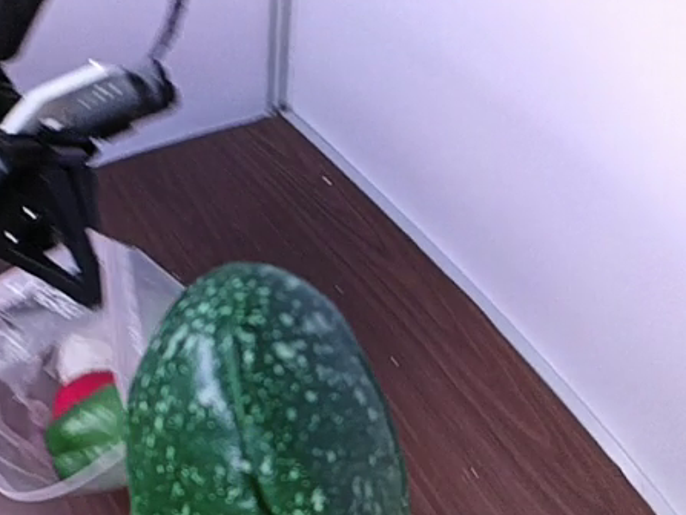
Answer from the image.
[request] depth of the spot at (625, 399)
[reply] 48.8 cm
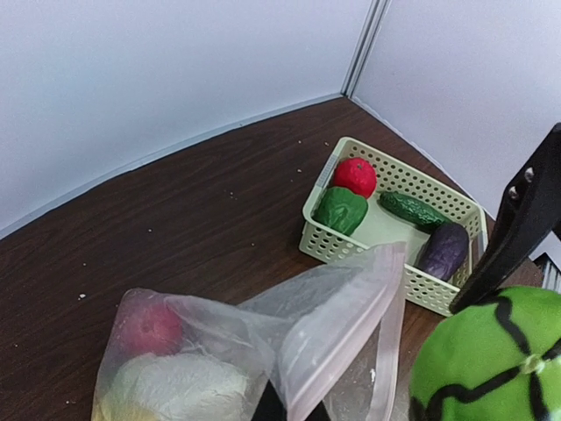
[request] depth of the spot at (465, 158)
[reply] 62.1 cm
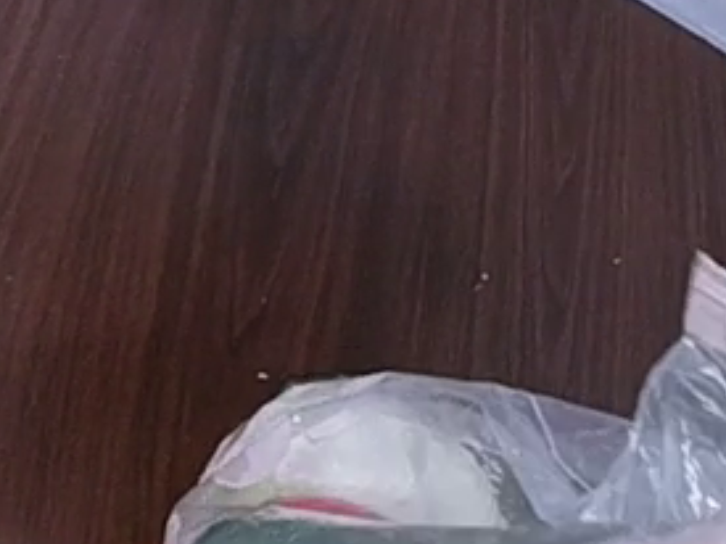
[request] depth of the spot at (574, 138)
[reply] 58.9 cm
